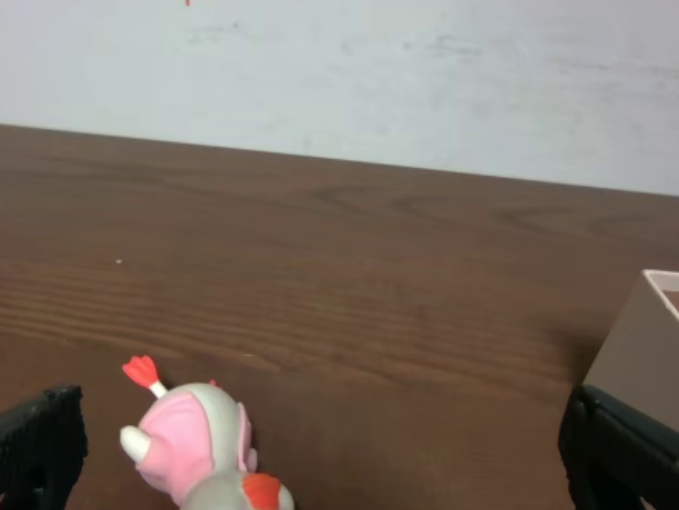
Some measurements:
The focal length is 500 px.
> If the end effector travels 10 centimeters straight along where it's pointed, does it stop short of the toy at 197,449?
No.
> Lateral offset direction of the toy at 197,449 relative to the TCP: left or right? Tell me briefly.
Left, no doubt.
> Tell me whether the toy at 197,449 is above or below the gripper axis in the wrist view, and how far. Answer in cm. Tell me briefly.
Just 10.9 centimeters down.
